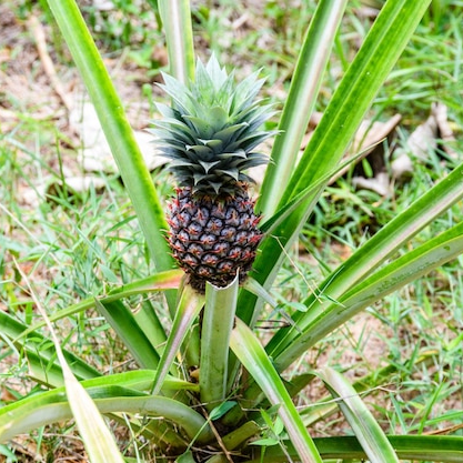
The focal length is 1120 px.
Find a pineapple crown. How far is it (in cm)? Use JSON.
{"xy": [212, 129], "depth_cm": 114.8}
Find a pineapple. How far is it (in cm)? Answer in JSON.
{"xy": [213, 172], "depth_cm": 115.4}
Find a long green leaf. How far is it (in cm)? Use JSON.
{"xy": [117, 295], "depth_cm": 118.8}
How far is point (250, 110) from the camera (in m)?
1.153
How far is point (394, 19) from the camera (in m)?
1.258
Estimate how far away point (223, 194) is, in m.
1.176
